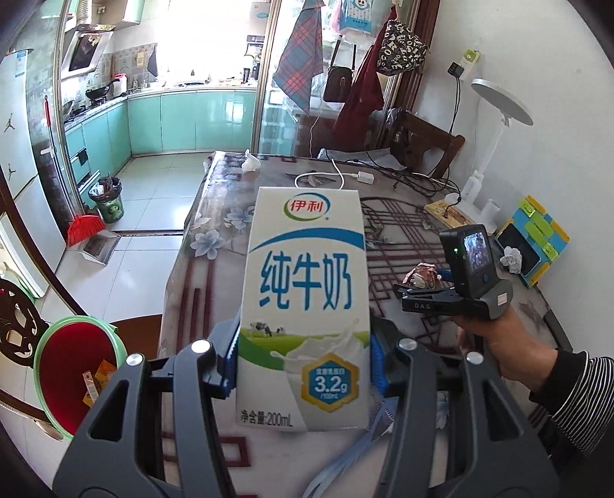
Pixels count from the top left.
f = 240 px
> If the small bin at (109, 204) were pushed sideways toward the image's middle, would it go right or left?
Right.
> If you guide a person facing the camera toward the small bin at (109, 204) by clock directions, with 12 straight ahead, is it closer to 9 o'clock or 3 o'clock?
3 o'clock.
